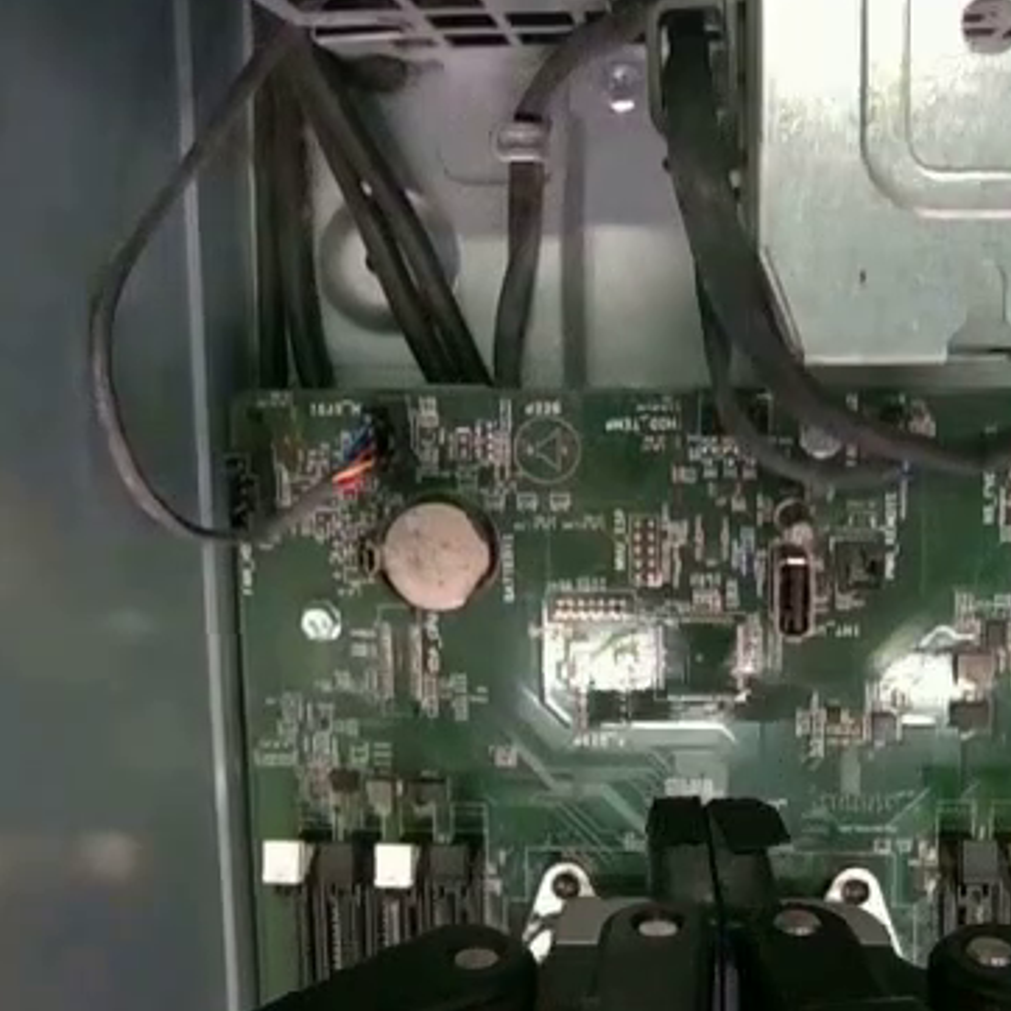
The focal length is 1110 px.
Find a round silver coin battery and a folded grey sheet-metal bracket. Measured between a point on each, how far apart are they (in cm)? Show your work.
Round silver coin battery: at (437, 551), depth ≈ 20.3 cm
Folded grey sheet-metal bracket: at (981, 51), depth ≈ 11.6 cm
Difference across the image ≈ 9.6 cm
Depth difference = 20.3 - 11.6 = 8.7 cm
Distance = √(difference across the image² + depth difference²) = √(9.6² + 8.7²) = 13.0 cm
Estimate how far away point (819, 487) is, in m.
0.204
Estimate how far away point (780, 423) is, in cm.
20.2
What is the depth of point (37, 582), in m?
0.151
